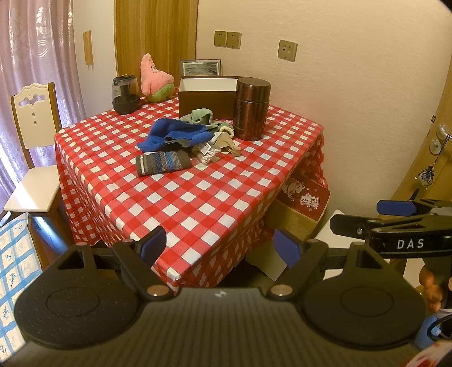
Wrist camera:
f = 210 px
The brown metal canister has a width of 10.8 cm.
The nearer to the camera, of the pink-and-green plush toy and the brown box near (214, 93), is the brown box.
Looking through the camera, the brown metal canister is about 61.7 cm away.
